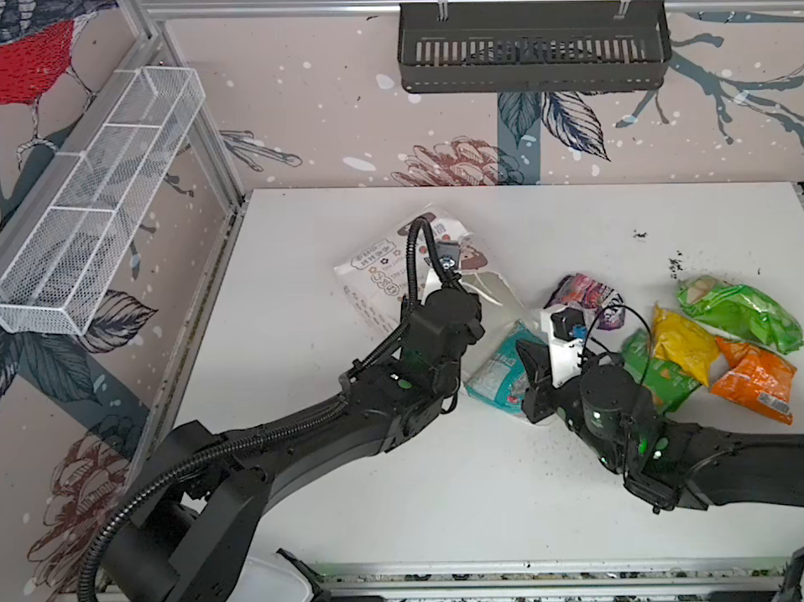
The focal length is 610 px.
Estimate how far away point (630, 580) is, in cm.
80.3
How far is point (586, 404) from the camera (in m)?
0.621
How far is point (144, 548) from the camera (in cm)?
44.1
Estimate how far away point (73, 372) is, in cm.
81.6
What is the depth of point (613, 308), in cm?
99.2
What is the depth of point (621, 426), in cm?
62.3
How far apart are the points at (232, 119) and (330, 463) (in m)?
0.799
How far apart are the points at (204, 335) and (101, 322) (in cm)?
17.0
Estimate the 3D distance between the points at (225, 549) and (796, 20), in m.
1.058
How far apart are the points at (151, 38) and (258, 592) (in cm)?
82.4
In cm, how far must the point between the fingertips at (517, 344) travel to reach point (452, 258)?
16.3
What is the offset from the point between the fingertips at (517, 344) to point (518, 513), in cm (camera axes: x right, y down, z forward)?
0.3, 24.3, 3.9
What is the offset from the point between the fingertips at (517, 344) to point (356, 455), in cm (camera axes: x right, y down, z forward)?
-16.2, 6.8, -23.2
